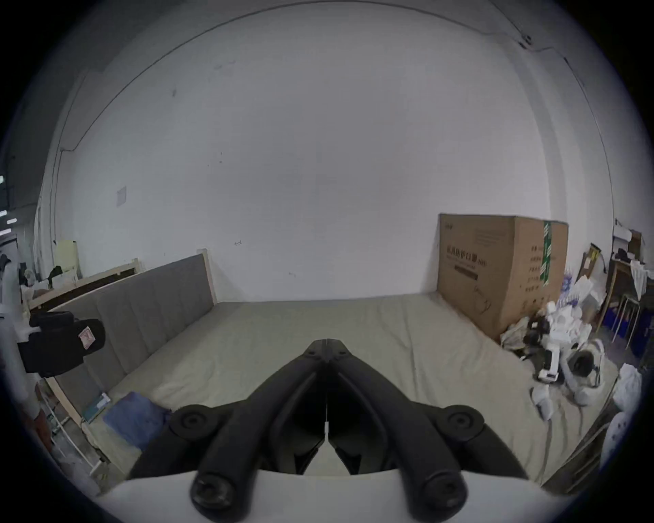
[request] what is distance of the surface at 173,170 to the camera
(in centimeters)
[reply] 102.1 centimetres
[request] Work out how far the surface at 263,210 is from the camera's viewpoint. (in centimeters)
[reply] 107.3 centimetres
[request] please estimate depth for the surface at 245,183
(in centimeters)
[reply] 104.1 centimetres
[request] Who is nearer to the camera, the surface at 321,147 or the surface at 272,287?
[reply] the surface at 321,147
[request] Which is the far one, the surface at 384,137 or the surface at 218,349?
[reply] the surface at 384,137
